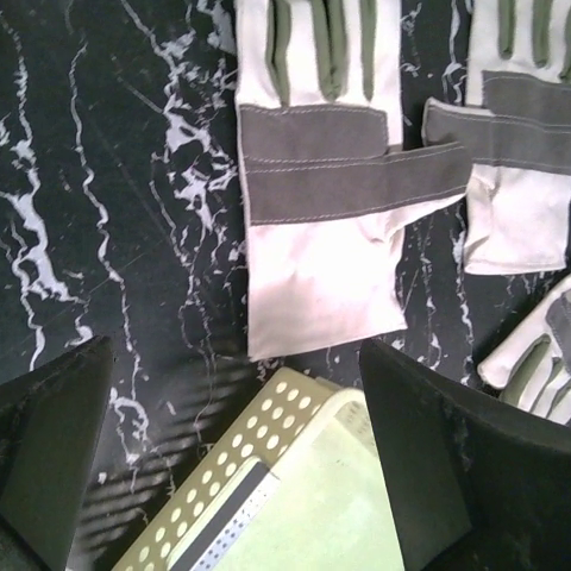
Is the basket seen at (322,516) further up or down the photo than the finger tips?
down
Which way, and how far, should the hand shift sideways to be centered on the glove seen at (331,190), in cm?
6.1 centimeters to the right
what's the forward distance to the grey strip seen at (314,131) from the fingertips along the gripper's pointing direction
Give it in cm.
19.4 centimeters
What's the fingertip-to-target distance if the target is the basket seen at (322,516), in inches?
10.6 inches
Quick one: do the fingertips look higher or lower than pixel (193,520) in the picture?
higher
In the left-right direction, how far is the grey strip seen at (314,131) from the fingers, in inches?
1.9 inches to the right
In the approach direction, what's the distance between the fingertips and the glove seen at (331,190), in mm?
170 millimeters
